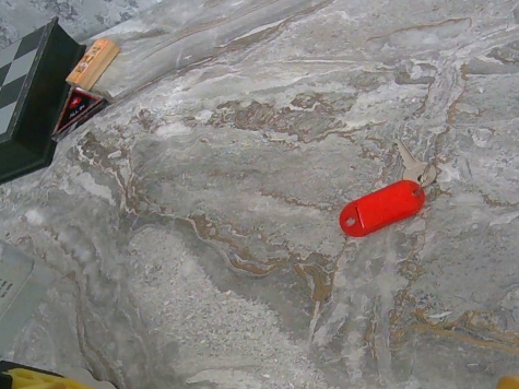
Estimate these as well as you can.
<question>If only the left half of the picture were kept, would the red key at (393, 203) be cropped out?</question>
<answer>yes</answer>
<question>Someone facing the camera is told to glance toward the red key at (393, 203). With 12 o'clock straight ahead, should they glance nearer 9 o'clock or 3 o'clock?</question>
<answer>9 o'clock</answer>
